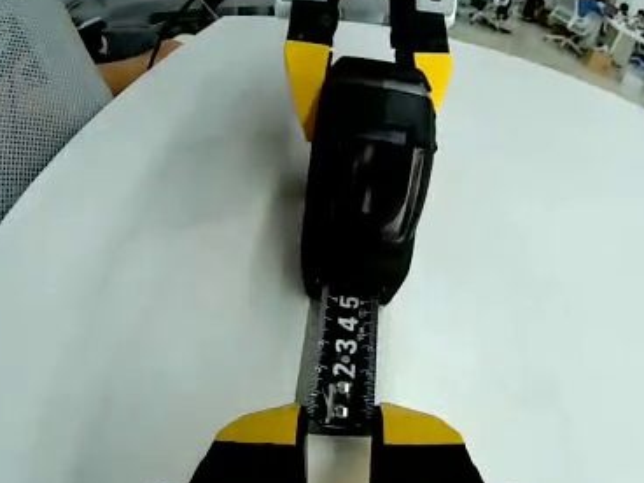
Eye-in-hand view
1. How far does the camera sit from the tape measure at pixel x=342, y=394 (millimetres)?
118 millimeters
2. The tape measure at pixel x=342, y=394 width (millimetres)?
22 millimeters
